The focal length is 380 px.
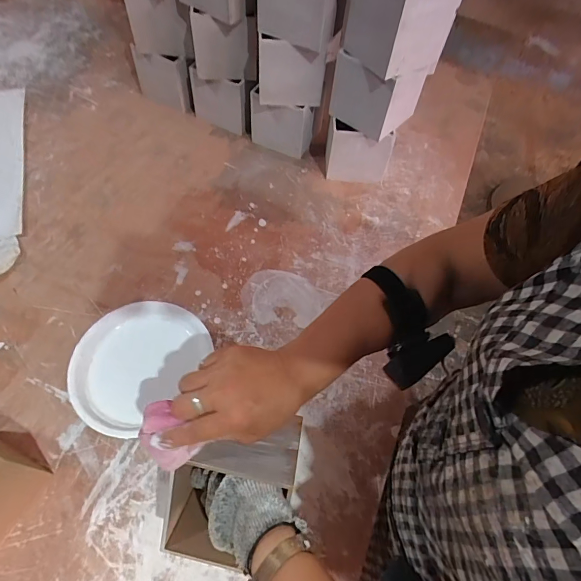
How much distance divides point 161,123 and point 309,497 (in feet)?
2.458

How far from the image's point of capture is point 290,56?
1.979 feet

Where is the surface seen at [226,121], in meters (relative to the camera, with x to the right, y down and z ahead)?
(-0.132, -0.347, 0.787)

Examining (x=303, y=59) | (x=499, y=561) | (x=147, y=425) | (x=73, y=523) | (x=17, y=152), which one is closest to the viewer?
(x=499, y=561)

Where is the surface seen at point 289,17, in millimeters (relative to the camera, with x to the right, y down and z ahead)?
(-1, -401, 563)

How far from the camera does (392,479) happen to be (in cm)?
44.3

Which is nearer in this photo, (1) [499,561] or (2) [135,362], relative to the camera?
(1) [499,561]

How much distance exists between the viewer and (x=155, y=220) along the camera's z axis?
0.663 m

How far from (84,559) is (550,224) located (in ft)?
1.810

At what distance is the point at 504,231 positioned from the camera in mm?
307

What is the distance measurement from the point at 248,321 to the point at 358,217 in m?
0.282

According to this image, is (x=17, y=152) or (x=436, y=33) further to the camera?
(x=17, y=152)

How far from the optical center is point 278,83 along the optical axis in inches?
25.72

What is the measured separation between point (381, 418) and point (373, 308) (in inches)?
8.89

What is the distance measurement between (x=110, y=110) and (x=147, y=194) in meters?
0.272

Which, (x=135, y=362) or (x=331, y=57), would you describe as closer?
(x=135, y=362)

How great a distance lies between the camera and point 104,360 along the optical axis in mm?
490

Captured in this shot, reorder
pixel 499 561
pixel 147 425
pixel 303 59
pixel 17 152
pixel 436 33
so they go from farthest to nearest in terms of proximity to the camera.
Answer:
1. pixel 17 152
2. pixel 303 59
3. pixel 436 33
4. pixel 147 425
5. pixel 499 561

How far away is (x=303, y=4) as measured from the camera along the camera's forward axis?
520 mm

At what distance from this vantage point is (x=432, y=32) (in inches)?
21.26

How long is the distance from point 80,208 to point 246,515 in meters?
0.582

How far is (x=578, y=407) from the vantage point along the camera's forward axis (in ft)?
0.642

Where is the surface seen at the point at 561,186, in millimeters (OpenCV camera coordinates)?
(195, -75, 276)
